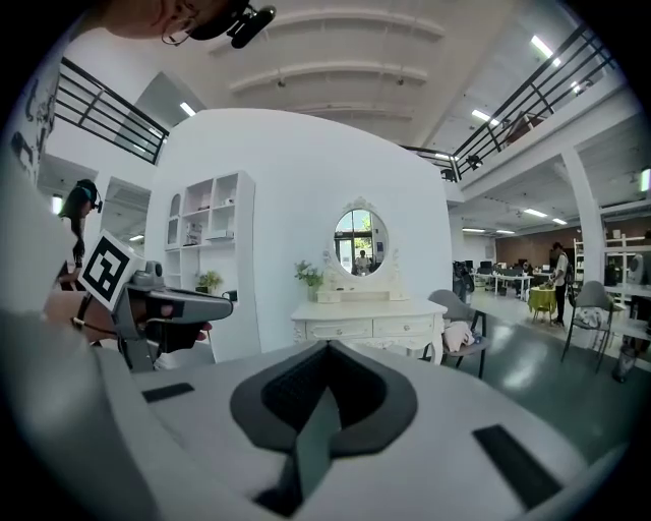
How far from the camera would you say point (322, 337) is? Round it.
approx. 3 ft
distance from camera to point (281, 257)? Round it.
approx. 4 ft
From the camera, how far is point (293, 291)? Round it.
approx. 4 ft
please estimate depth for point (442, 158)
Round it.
approx. 9 ft
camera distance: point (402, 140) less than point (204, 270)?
no
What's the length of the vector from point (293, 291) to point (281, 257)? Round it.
approx. 1 ft
